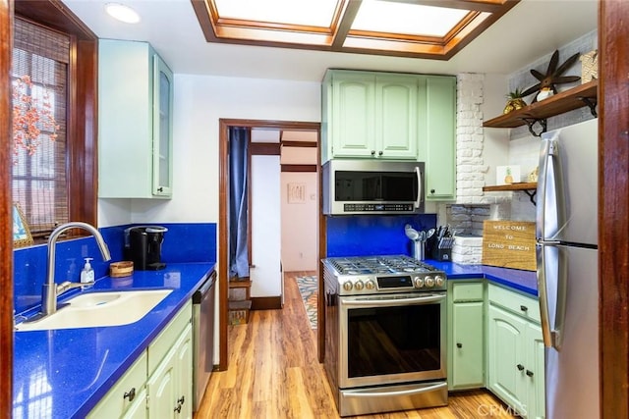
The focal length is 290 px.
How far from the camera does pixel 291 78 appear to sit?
8.03ft

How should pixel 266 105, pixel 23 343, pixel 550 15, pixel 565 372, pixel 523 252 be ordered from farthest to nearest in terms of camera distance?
pixel 266 105, pixel 523 252, pixel 550 15, pixel 565 372, pixel 23 343

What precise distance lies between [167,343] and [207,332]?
0.83 metres

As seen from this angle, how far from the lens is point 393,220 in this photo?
8.62 ft

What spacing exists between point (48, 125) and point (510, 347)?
3004 mm

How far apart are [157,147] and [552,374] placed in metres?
2.53

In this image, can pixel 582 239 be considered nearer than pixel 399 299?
Yes

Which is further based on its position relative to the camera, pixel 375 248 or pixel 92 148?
pixel 375 248

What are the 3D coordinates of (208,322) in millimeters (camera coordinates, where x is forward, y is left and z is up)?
(2150, 774, -828)

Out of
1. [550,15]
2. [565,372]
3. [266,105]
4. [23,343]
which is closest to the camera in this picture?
[23,343]

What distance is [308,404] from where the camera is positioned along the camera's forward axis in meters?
2.04

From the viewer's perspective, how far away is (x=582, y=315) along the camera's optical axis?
3.78 ft

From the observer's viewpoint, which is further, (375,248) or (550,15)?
(375,248)

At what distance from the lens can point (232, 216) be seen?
148 inches

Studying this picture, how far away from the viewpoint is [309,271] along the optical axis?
616 cm

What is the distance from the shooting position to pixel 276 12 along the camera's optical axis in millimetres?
1766

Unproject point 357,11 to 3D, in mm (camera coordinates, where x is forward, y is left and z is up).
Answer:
(1604, -234, 1085)

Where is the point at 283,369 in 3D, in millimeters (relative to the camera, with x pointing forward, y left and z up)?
(2469, 260, -1348)

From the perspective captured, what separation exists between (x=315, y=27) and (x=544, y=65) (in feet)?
5.73

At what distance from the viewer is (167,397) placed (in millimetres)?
1326

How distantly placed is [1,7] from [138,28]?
1.73 meters

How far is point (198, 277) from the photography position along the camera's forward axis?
1.92 metres

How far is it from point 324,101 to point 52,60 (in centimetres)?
174
